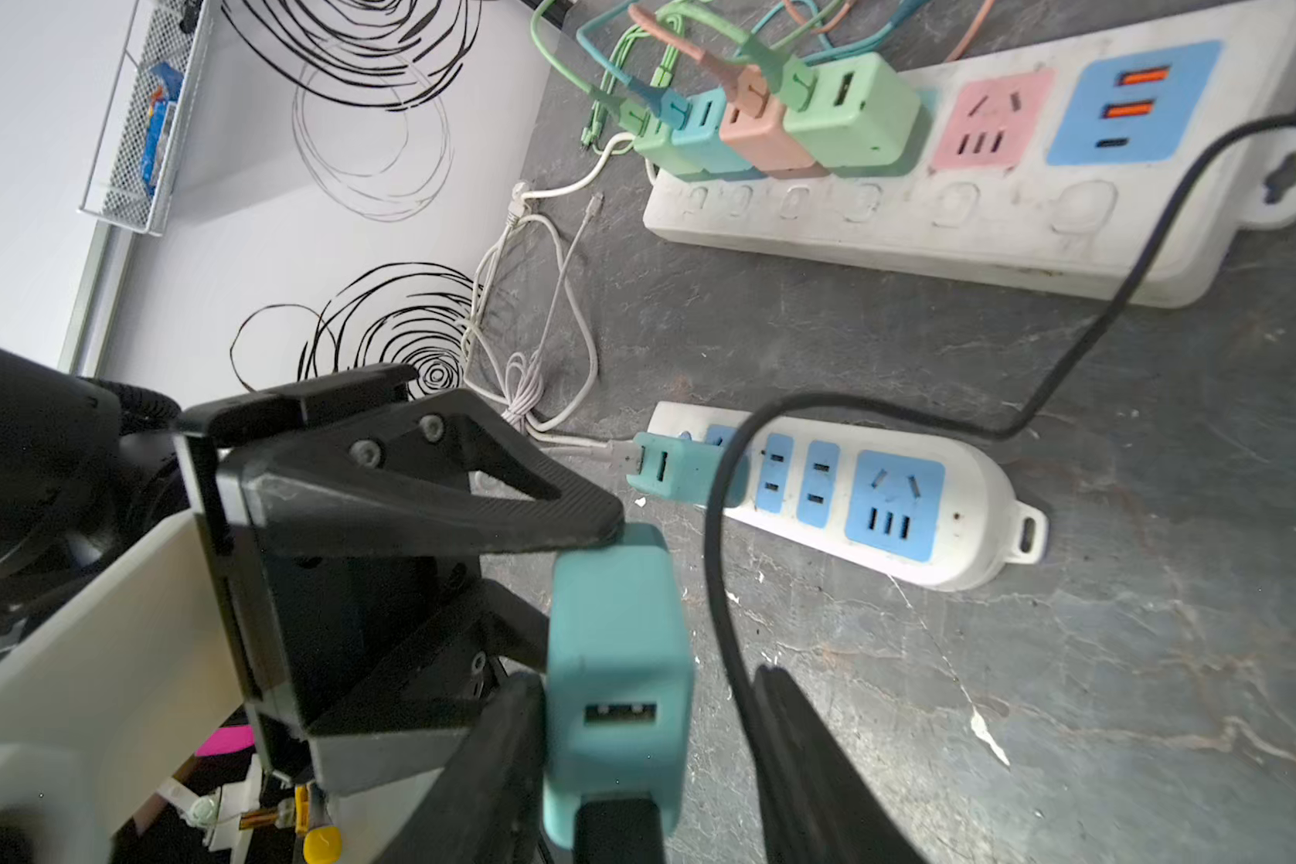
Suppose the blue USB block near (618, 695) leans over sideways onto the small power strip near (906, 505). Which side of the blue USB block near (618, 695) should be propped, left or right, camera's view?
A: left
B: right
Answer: B
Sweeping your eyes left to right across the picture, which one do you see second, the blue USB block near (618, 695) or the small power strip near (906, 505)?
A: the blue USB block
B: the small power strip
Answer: B
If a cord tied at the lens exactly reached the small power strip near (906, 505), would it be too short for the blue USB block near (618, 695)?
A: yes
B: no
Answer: B
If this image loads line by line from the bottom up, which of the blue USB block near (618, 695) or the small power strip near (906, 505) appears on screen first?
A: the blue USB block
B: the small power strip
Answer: A
